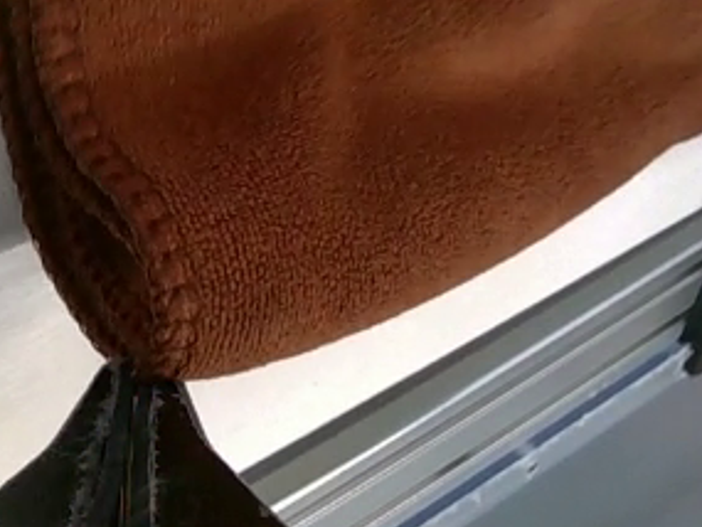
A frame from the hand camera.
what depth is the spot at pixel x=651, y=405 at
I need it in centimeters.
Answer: Around 43.9 cm.
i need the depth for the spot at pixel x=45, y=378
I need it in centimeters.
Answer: Roughly 18.7 cm.
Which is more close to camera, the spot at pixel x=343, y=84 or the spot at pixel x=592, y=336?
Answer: Pretty sure it's the spot at pixel x=343, y=84.
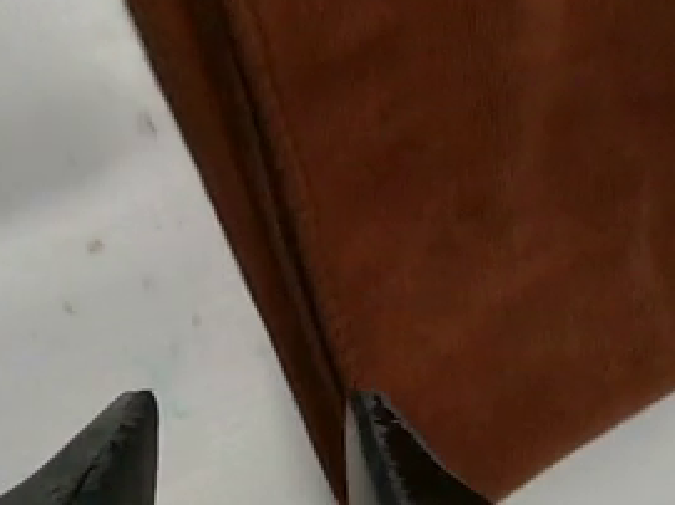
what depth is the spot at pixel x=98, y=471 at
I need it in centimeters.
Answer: Around 10.6 cm.
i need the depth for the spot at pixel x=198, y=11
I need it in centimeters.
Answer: Roughly 19.6 cm.
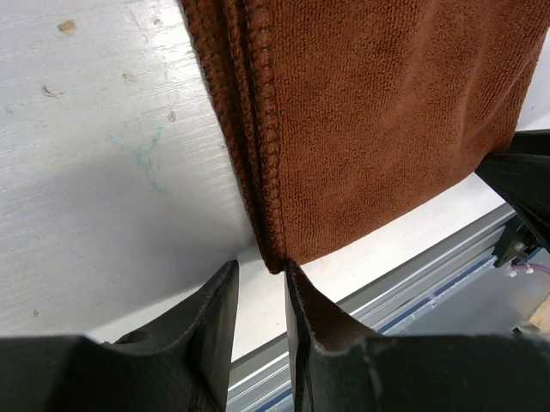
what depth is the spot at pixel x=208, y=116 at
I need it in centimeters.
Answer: Around 10.4 cm.
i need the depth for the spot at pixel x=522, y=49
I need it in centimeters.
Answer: Roughly 13.9 cm.
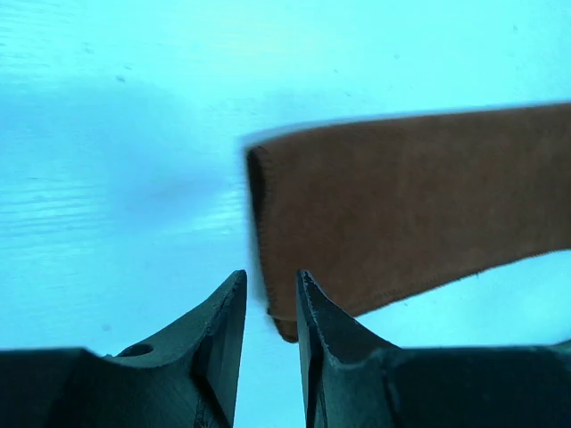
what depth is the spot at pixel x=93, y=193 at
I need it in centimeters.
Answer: Around 18.2 cm.
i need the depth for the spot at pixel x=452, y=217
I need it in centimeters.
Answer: Roughly 28.1 cm.
